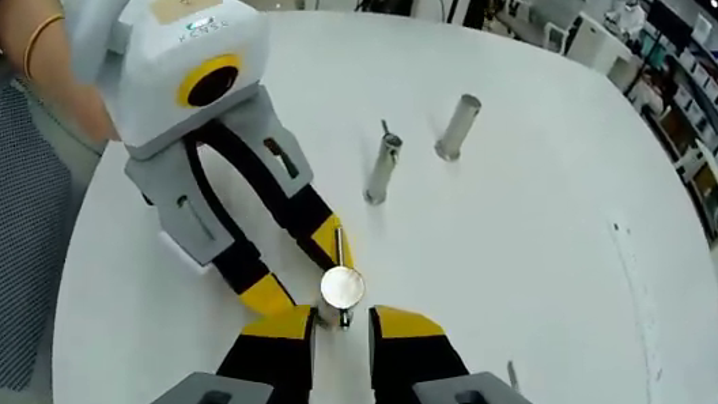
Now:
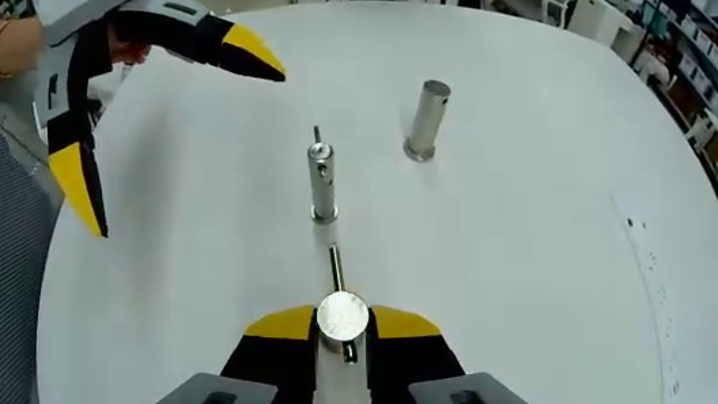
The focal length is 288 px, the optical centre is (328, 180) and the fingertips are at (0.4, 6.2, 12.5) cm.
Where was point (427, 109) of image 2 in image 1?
[462, 117]
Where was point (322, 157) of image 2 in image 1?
[395, 144]
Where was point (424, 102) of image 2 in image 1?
[460, 111]
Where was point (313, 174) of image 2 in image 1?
[381, 158]
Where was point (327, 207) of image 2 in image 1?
[381, 188]
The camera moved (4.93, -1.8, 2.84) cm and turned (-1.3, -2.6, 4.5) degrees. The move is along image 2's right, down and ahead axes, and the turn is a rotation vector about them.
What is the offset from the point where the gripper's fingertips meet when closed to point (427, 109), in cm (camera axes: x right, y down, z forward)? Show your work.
Same point in image 1: (462, 117)
Lens distortion: too large to triangulate
Depth ≈ 18.7 cm
Right of the camera ≈ 6.9 cm
Down from the camera ≈ -4.9 cm
From the fingertips = (right, down, depth) - fingertips = (6.9, -4.9, 18.7) - (0.4, 6.2, 12.5) = (6.5, -11.1, 6.2) cm
Would the fingertips close on that exact spot? no
